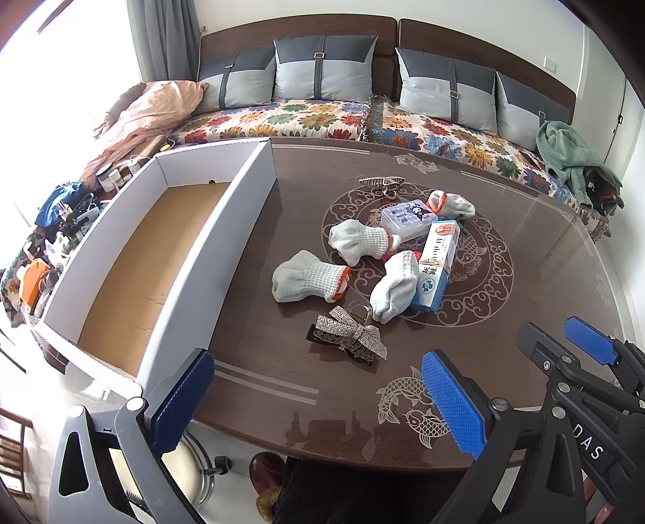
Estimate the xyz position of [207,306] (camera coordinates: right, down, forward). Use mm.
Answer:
(-141, 34, 301)

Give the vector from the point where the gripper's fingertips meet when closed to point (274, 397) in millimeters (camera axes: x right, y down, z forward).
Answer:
(-49, 105, 141)

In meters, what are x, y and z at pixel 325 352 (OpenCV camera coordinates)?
(0.013, 0.090, 0.302)

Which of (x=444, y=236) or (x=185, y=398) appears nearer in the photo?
(x=185, y=398)

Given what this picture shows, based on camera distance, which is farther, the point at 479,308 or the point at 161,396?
the point at 479,308

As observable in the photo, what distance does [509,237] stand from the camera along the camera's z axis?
40.2 cm

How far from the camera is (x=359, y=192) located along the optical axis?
47.9cm

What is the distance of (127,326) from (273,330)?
25.9 cm

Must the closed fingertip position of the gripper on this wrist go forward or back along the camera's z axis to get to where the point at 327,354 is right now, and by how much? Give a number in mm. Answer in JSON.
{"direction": "forward", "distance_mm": 170}

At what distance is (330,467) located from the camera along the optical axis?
239 millimetres

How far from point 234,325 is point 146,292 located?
0.19 metres

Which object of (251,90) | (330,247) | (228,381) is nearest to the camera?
(228,381)

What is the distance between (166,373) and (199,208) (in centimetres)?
37.3

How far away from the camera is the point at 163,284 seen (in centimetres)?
36.8

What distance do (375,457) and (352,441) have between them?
0.04 meters

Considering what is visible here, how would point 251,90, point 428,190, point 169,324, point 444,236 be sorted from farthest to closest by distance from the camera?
point 251,90 → point 428,190 → point 444,236 → point 169,324

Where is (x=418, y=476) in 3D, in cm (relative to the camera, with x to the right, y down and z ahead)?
(12.8, 24.5, 21.9)

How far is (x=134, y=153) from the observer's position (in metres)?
0.79

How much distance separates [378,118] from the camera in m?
0.90

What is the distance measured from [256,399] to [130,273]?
352mm

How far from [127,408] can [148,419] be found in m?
0.01

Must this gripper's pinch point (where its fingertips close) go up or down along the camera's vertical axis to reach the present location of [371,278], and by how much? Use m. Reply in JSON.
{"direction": "up", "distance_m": 0.038}

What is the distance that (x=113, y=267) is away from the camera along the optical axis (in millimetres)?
396

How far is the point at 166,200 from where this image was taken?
51.1 cm

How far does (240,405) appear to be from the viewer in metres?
0.27

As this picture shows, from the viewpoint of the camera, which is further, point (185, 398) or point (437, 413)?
point (437, 413)

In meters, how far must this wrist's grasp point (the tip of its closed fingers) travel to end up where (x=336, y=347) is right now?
0.18
